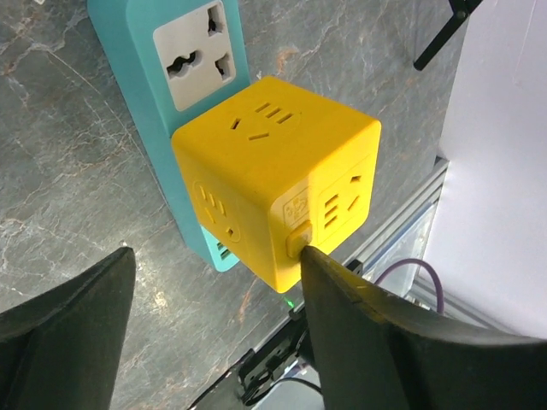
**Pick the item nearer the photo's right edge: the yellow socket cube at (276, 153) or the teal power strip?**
the yellow socket cube

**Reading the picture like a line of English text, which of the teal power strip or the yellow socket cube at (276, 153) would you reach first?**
the teal power strip

